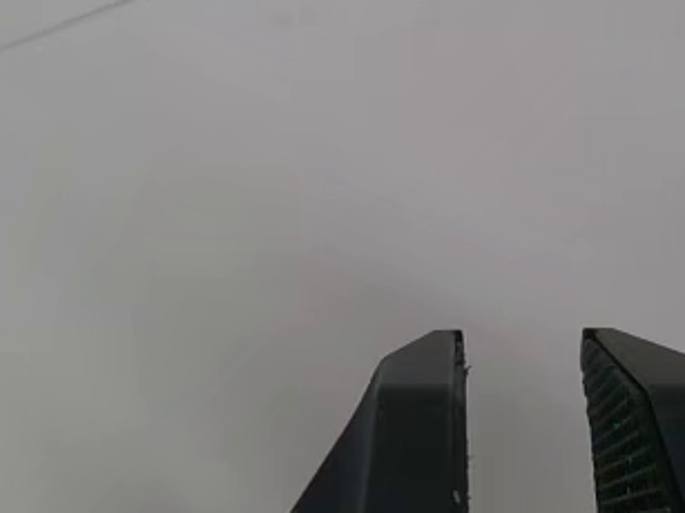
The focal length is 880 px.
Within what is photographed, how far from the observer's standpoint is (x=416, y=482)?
67mm

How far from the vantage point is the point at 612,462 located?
8.0 cm

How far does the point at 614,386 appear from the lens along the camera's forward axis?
0.263ft

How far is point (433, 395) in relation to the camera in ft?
0.246

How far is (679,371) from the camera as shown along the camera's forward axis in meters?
0.076

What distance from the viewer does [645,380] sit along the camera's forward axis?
74 mm
